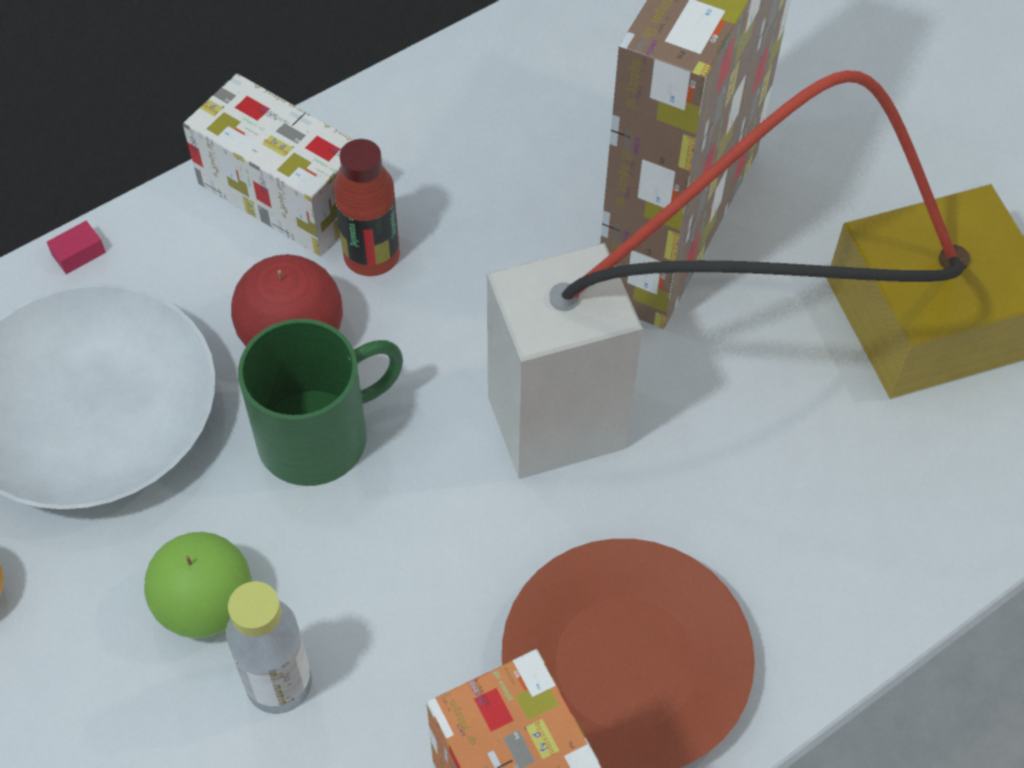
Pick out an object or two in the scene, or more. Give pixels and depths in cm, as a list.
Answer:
- bowl (97, 394): 114.7 cm
- bottle (267, 649): 94.4 cm

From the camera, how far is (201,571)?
39.70 inches

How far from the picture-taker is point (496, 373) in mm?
1087

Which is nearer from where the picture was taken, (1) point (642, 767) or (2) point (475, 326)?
(1) point (642, 767)

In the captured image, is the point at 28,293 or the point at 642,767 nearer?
the point at 642,767

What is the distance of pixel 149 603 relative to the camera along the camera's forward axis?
40.16 inches

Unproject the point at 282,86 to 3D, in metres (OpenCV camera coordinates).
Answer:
(-0.264, -0.342, 1.801)

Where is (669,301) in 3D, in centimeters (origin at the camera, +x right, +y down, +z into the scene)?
(11.6, -6.1, 115.7)

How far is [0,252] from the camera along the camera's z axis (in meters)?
1.715

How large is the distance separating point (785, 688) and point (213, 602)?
1.244 feet

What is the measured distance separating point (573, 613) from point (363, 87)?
0.504 m

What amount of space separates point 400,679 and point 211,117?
0.457 meters

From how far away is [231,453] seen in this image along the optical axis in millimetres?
1127

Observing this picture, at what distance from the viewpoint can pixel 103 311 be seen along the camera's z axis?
45.83 inches

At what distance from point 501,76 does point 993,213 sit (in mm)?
421

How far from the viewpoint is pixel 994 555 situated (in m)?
1.089

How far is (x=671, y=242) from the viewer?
3.595ft
